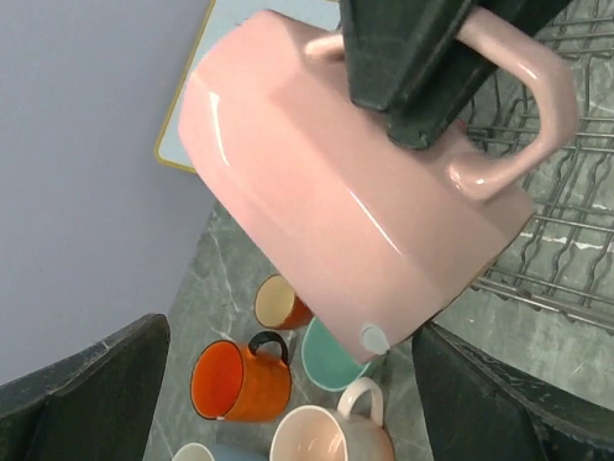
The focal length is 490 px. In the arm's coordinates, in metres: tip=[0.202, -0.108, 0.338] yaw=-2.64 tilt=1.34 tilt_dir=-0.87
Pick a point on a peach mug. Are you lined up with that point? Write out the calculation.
Peach mug: at (378, 230)
Spot straight below the gripper: (569, 418)
Error right in the image ~ 0.036 m (as if seen from straight overhead; perspective puts the point's pixel left of the landing spot)
Error up in the image ~ 0.019 m
Image right, in the arm's axes = (cos(yaw), sin(yaw)) = (cos(-2.64), sin(-2.64)) = (-0.877, -0.481)
Image up, in the arm's axes = (-sin(yaw), cos(yaw)) = (0.481, -0.877)
Move = error right * image right + error up * image up = 0.036 * (-0.877, -0.481) + 0.019 * (0.481, -0.877) = (-0.022, -0.034) m
New position = tip + move = (0.202, -0.108) + (-0.022, -0.034) = (0.180, -0.142) m
Distance to move = sqrt((-0.022)**2 + (-0.034)**2) = 0.040 m
Lined up (within 0.02 m)? 0.040 >= 0.02, so no
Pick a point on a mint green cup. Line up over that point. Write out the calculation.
Mint green cup: at (329, 366)
Spot straight below the gripper: (569, 418)
Error right in the image ~ -0.209 m
Error up in the image ~ 0.064 m
Image right, in the arm's axes = (cos(yaw), sin(yaw)) = (cos(-2.64), sin(-2.64)) = (-0.877, -0.481)
Image up, in the arm's axes = (-sin(yaw), cos(yaw)) = (0.481, -0.877)
Move = error right * image right + error up * image up = -0.209 * (-0.877, -0.481) + 0.064 * (0.481, -0.877) = (0.214, 0.044) m
New position = tip + move = (0.202, -0.108) + (0.214, 0.044) = (0.416, -0.064) m
Distance to move = sqrt(0.214**2 + 0.044**2) = 0.218 m
Lined up already (within 0.02 m)? 0.218 >= 0.02, so no
